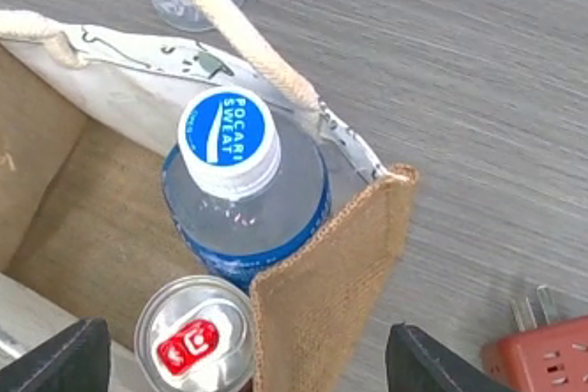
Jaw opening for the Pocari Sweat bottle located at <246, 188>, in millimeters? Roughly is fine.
57 millimetres
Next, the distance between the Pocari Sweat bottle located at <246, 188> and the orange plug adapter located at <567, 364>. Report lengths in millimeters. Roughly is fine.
197 millimetres
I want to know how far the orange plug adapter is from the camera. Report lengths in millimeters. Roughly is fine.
324 millimetres
